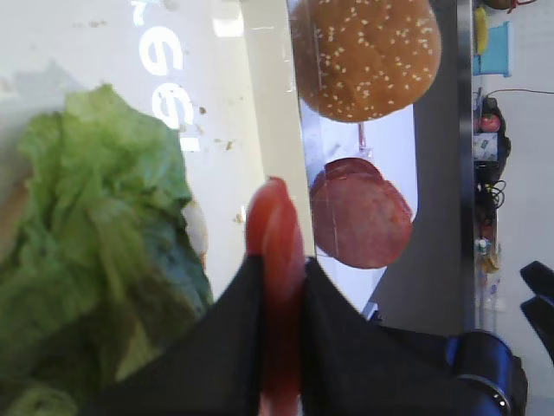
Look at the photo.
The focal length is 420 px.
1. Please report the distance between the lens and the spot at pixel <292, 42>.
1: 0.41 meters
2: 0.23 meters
2: 0.23 meters
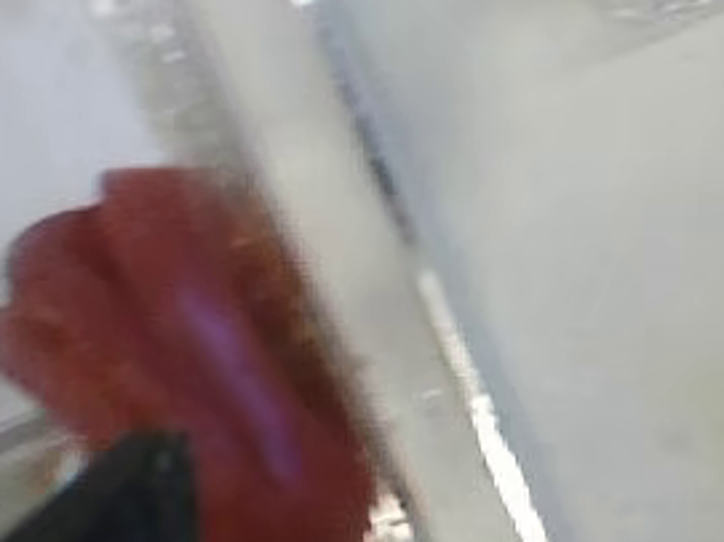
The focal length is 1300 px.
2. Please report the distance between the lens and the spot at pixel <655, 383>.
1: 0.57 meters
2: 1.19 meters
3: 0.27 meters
3: 0.27 meters
